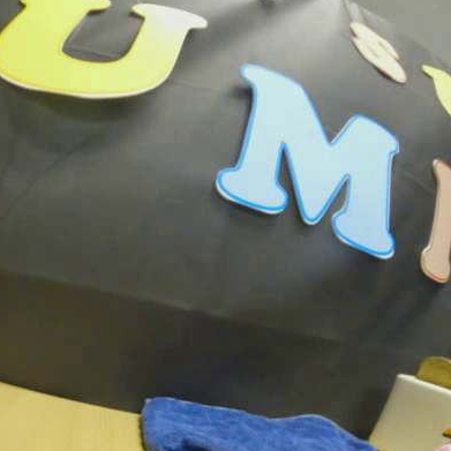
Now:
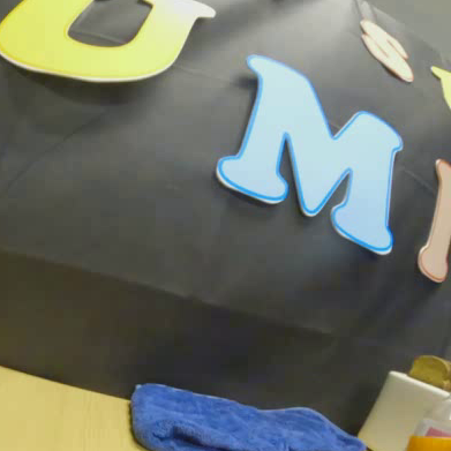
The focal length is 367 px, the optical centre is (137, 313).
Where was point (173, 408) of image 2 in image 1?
[183, 421]
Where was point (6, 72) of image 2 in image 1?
[2, 90]
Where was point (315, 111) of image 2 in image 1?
[311, 118]
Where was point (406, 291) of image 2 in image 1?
[410, 293]
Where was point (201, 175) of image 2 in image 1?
[201, 188]
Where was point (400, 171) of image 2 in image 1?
[399, 174]
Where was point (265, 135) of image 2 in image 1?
[263, 145]
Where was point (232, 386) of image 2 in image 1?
[241, 397]
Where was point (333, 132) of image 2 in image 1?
[330, 138]
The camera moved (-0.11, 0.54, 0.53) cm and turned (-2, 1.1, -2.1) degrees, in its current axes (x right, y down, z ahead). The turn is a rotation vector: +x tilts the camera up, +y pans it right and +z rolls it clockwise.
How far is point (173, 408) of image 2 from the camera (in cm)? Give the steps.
In image 1: (183, 421)
Lens distortion: too large to triangulate
Depth by eye: about 48.1 cm
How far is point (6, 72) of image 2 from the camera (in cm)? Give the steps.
In image 1: (2, 90)
Lens distortion: too large to triangulate
Depth by eye: about 42.3 cm
